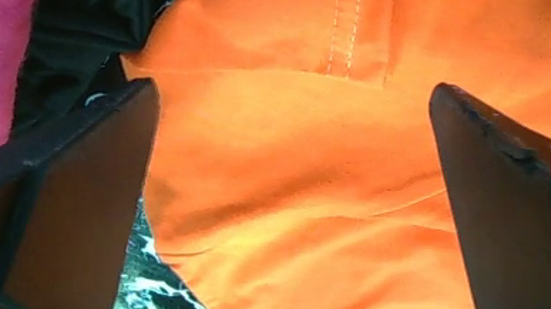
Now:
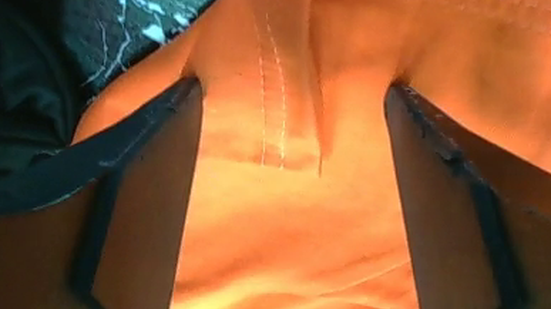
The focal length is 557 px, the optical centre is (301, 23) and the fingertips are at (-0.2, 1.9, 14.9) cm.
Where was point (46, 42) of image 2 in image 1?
out of view
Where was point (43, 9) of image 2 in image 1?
out of view
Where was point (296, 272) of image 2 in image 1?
[355, 191]
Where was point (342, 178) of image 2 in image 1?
[407, 90]
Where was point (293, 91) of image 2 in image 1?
out of view
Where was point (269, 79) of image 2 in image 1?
out of view
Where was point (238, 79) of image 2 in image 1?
out of view
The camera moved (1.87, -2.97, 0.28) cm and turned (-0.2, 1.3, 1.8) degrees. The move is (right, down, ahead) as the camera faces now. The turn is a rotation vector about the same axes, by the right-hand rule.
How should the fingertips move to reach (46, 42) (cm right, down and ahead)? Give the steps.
In image 1: out of view, so can't triangulate
Depth by eye ≈ 16.3 cm
Right of the camera = (x − centre x) × depth / focal length = (46 − 301) × 16.3 / 557 = -7.5 cm
Down from the camera = (y − centre y) × depth / focal length = (42 − 23) × 16.3 / 557 = 0.6 cm
Offset = (right, down, depth) − fingertips = (-7.5, 0.6, 16.3) − (-0.2, 1.9, 14.9) = (-7.3, -1.3, 1.4) cm
Would closing now pinch that exact spot? no
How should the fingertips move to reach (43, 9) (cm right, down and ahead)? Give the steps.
In image 1: out of view, so can't triangulate
Depth by eye ≈ 16.0 cm
Right of the camera = (x − centre x) × depth / focal length = (43 − 301) × 16.0 / 557 = -7.4 cm
Down from the camera = (y − centre y) × depth / focal length = (9 − 23) × 16.0 / 557 = -0.4 cm
Offset = (right, down, depth) − fingertips = (-7.4, -0.4, 16.0) − (-0.2, 1.9, 14.9) = (-7.2, -2.3, 1.1) cm
Would closing now pinch that exact spot? no
